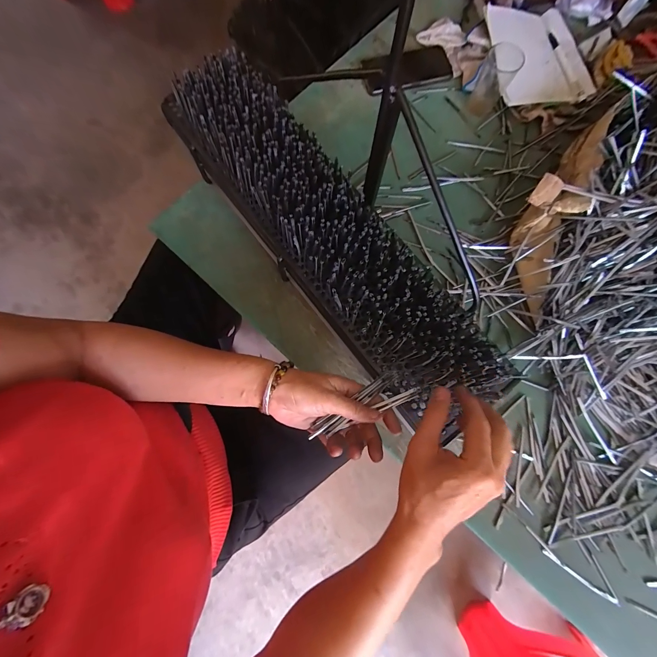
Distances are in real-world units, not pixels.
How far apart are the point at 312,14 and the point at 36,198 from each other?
133.6cm

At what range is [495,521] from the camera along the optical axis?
400 millimetres

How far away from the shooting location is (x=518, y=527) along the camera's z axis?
39.5 centimetres

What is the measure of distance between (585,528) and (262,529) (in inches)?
17.73

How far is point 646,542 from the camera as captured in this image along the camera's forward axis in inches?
15.64

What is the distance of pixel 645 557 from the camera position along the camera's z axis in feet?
1.29

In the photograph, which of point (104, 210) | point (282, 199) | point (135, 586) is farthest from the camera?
point (104, 210)

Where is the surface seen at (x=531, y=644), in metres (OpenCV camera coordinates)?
(0.533, 0.832, 0.772)

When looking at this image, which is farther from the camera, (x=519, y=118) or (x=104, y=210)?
(x=104, y=210)

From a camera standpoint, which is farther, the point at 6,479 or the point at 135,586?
the point at 135,586

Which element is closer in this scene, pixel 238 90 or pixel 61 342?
pixel 61 342

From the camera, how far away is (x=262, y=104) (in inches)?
15.34

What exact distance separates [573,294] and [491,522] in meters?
0.34

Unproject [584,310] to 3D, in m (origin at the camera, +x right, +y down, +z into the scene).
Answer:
(0.361, -0.026, 0.413)

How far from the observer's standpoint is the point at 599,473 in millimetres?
411

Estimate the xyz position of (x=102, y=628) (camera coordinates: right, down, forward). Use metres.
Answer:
(-0.136, 0.180, 0.176)

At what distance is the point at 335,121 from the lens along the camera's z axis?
21.23 inches

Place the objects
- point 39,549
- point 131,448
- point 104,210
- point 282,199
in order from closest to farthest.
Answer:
point 39,549
point 131,448
point 282,199
point 104,210

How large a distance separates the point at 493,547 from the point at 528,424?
0.562ft

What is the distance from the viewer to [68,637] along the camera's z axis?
16.4 cm

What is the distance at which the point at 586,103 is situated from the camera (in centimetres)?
52.9

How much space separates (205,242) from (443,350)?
41.7 centimetres

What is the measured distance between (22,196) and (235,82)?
4.937 feet
